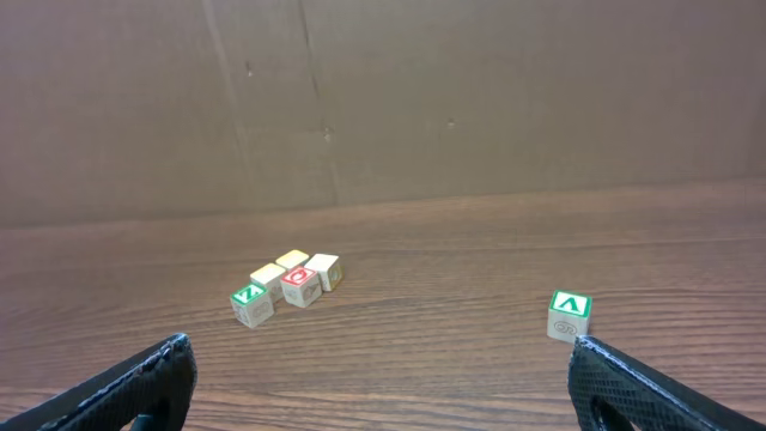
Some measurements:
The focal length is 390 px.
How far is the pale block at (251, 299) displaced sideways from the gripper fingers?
left by 13.1 cm
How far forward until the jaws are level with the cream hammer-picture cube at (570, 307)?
~18.6 cm
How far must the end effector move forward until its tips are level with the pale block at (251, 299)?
~24.8 cm
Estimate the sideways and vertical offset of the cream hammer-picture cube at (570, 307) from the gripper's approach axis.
right by 15.5 cm, then down by 13.0 cm
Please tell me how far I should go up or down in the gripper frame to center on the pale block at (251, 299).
down by 17.1 cm
